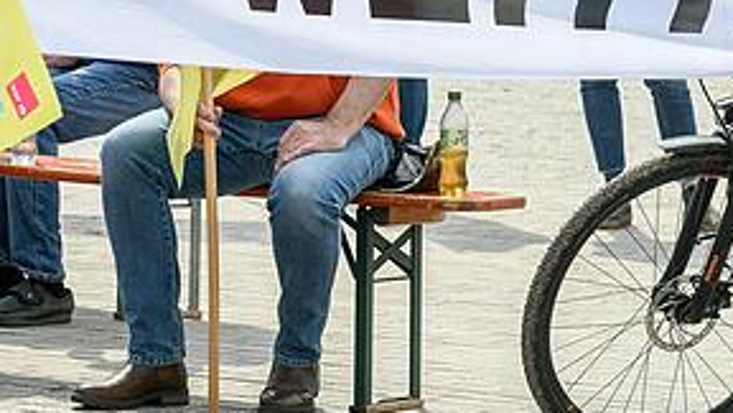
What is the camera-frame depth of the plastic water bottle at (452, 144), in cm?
869.5
